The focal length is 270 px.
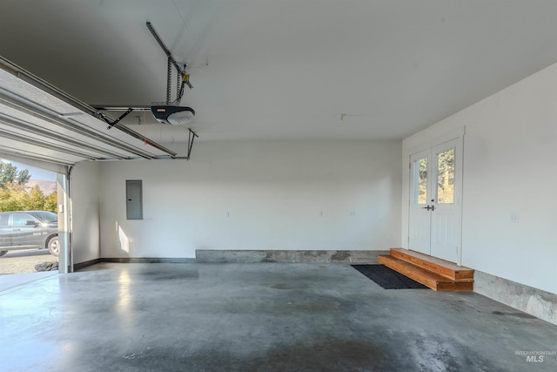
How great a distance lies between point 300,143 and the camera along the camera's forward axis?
19.9 ft

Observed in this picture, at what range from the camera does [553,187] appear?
2.82 m

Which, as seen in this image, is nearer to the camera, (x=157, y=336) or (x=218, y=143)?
(x=157, y=336)

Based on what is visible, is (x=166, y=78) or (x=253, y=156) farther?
(x=253, y=156)

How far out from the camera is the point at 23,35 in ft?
6.89

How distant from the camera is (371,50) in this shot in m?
2.41

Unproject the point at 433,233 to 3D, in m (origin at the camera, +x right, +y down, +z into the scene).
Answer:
(2.82, 0.85, 4.82)

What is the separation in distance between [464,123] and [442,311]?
277cm

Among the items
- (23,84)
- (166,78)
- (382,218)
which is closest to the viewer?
(23,84)

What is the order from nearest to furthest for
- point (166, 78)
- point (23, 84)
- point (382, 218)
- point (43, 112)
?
point (23, 84) → point (43, 112) → point (166, 78) → point (382, 218)

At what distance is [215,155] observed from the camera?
20.1 ft

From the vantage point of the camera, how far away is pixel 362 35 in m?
2.18

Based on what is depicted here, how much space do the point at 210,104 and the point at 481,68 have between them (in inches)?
127

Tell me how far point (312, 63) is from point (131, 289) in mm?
4133

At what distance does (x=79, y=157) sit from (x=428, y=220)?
6367 millimetres

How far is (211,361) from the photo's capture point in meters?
2.22

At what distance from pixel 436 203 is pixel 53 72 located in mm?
5727

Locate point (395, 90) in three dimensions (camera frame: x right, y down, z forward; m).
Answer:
(1.46, -1.19, 3.30)

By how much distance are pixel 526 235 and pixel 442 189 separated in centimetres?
162

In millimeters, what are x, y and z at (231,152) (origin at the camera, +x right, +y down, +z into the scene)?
(-1095, -764, 6129)

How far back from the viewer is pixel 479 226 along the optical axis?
376 cm

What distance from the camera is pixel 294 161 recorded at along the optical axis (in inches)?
239

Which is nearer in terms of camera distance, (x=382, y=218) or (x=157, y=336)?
(x=157, y=336)
